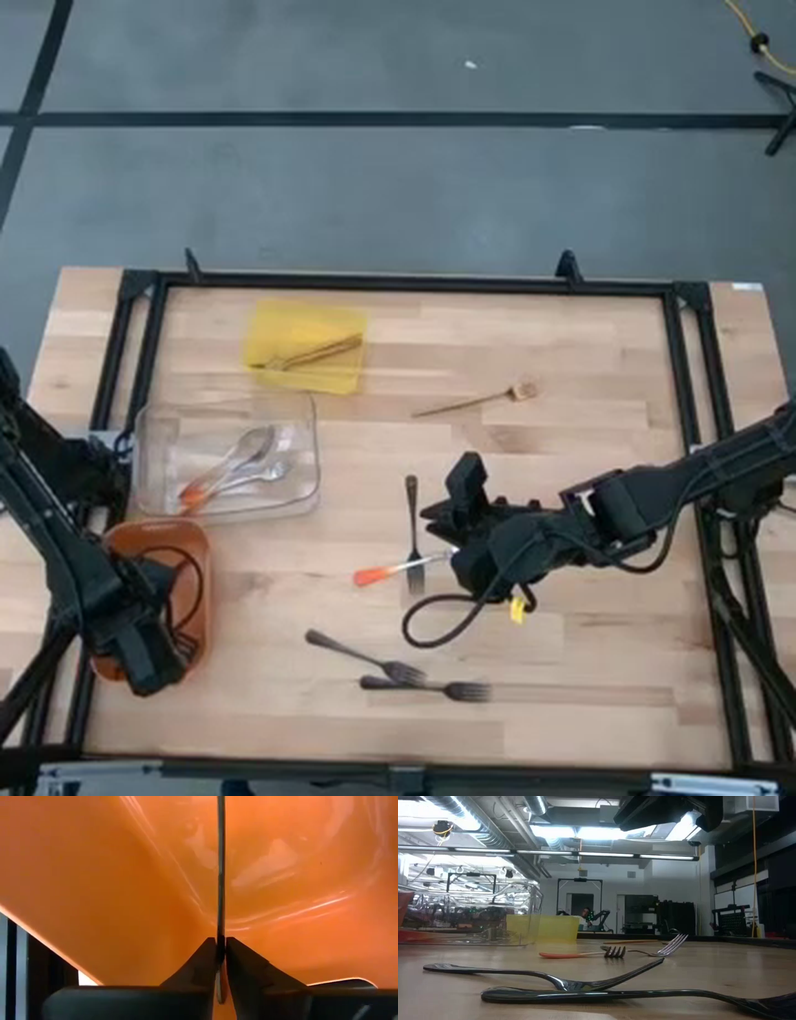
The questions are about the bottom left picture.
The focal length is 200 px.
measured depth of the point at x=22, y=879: 6.8 cm
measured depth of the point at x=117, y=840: 10.9 cm
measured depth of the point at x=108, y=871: 10.1 cm
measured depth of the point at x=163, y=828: 11.9 cm
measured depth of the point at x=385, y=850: 11.0 cm
